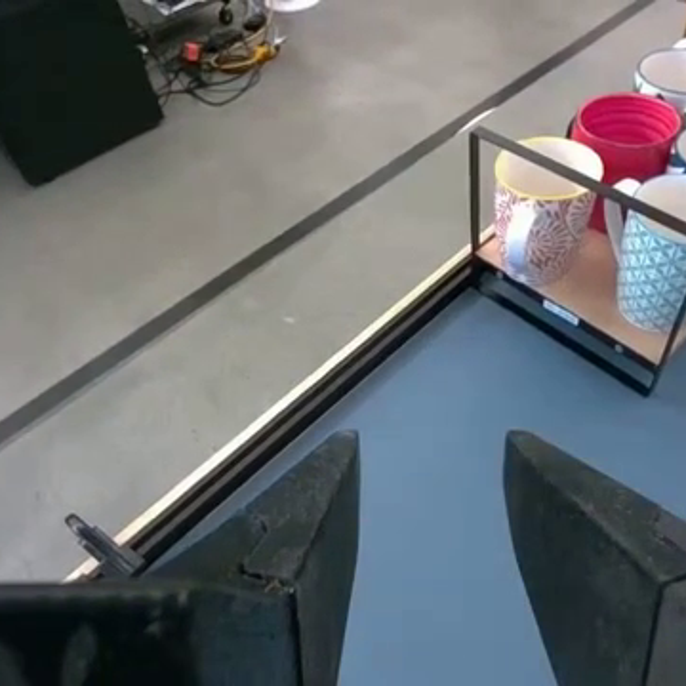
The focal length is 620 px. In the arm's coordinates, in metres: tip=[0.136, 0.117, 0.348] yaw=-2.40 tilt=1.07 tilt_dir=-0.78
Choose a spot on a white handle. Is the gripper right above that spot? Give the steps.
White handle: pixel (521, 221)
Spot straight below the gripper: below the picture
Gap right in the picture ~ 0.085 m
Gap up in the picture ~ 0.343 m
Picture right, in the arm's axes = (cos(yaw), sin(yaw)) = (cos(-2.40), sin(-2.40)) = (-0.737, -0.675)
Picture up, in the arm's axes = (-sin(yaw), cos(yaw)) = (0.675, -0.737)
Move = gap right * picture right + gap up * picture up = 0.085 * (-0.737, -0.675) + 0.343 * (0.675, -0.737) = (0.169, -0.310) m
New position = tip + move = (0.136, 0.117) + (0.169, -0.310) = (0.305, -0.193) m
Length of the move = sqrt(0.169**2 + (-0.310)**2) = 0.353 m
Lined up (within 0.02 m)? 0.353 >= 0.02, so no
